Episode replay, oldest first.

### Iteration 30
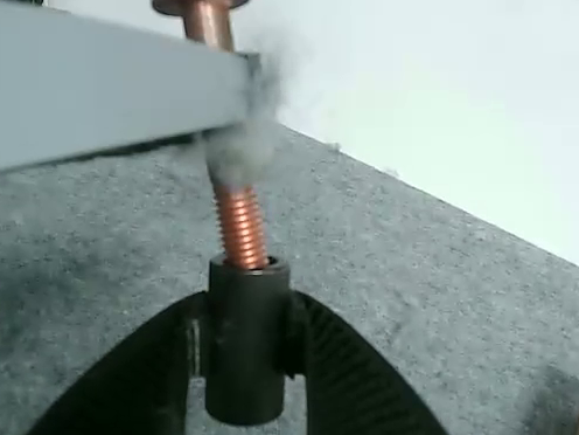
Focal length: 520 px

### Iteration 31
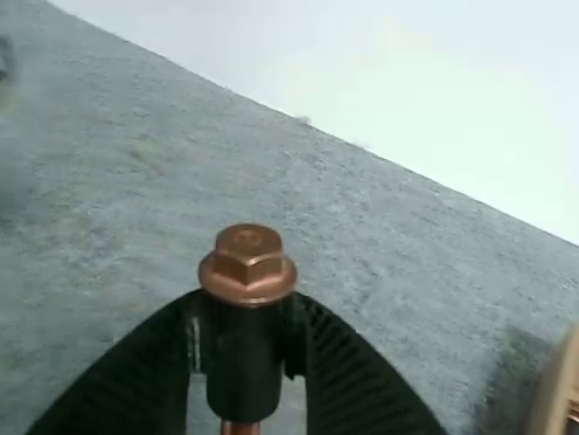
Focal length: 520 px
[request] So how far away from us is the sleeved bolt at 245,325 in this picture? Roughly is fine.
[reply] approx. 0.12 m
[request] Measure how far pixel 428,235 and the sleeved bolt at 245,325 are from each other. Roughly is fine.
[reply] approx. 0.30 m
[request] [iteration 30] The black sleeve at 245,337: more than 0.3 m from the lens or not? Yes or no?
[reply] no
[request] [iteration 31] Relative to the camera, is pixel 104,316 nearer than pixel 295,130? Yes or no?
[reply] yes
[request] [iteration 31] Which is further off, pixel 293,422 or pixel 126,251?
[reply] pixel 126,251
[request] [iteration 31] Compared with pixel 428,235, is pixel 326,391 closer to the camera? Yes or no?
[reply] yes
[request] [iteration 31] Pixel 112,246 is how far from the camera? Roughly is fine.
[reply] approx. 0.31 m
